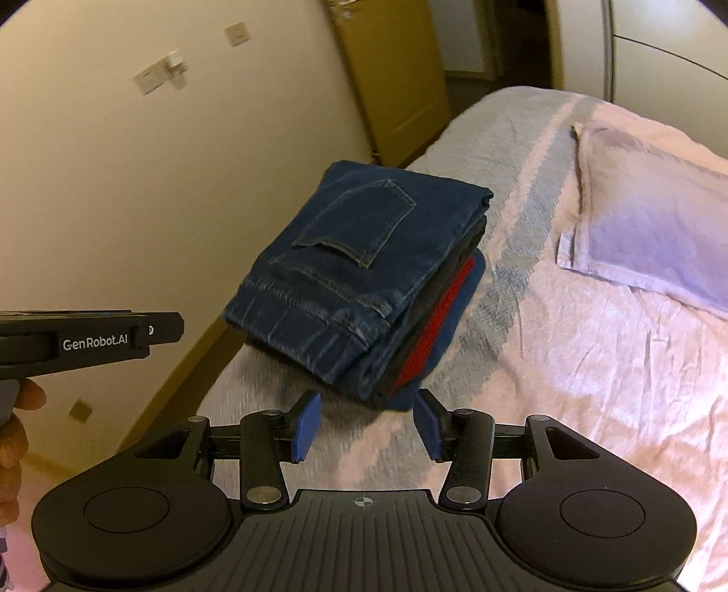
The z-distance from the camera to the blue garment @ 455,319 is 49.1 cm.
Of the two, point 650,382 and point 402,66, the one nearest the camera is point 650,382.
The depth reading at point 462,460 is 7.0 cm.
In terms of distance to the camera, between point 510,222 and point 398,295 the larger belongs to point 510,222.
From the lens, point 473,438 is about 8.0 cm away.
